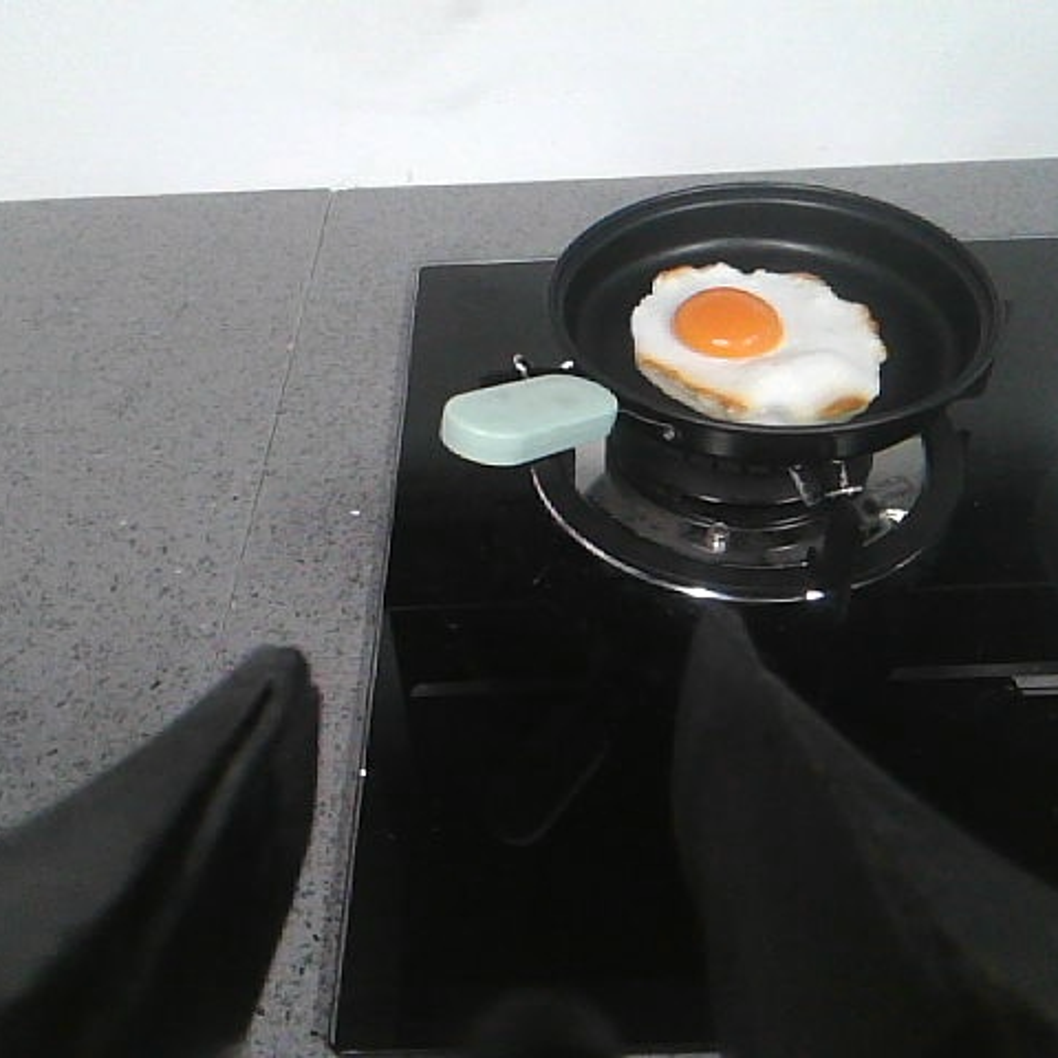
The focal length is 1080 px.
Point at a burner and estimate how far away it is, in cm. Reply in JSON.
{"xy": [768, 545], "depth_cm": 40.5}
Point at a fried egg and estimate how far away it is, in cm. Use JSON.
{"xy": [763, 347], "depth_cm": 39.7}
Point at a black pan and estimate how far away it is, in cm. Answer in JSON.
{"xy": [929, 296], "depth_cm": 41.7}
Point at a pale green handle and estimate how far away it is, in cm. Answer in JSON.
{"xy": [512, 424], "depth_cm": 31.0}
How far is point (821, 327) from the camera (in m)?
0.405
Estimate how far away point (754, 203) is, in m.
0.458
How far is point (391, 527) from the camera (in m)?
0.439
